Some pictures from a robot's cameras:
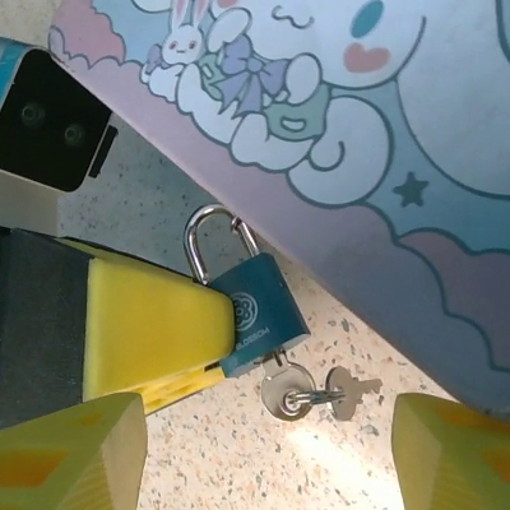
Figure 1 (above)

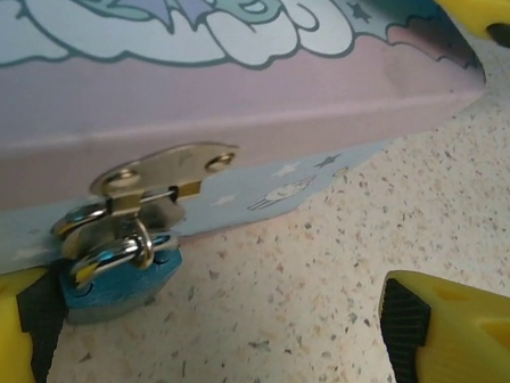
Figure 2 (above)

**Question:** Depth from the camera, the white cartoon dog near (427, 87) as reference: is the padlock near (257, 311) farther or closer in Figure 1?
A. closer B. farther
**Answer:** B.

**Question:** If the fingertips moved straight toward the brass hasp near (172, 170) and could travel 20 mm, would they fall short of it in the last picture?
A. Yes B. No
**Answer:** A.

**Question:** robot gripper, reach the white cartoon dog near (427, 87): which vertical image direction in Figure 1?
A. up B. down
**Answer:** A.

